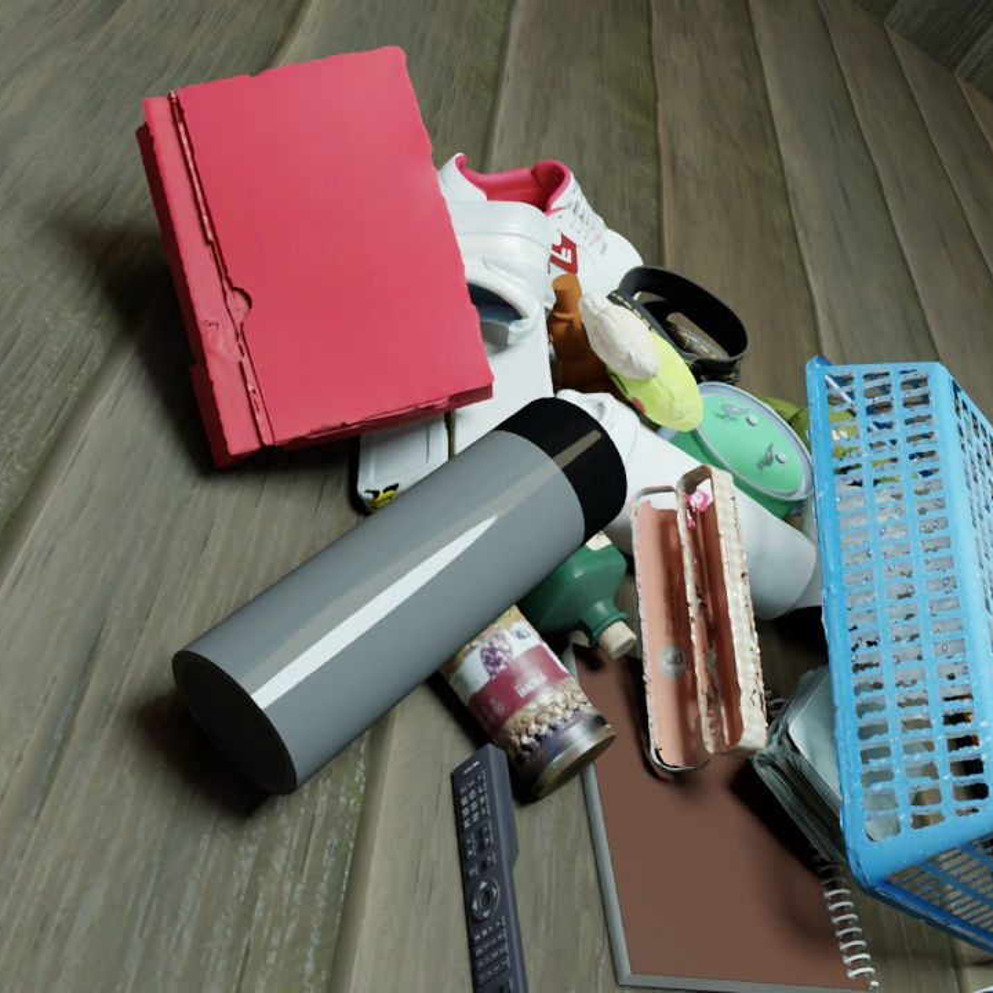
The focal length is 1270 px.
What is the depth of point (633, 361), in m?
0.82
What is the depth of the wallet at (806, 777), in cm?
78.9
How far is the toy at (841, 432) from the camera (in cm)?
112.9
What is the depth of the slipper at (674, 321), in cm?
102.1
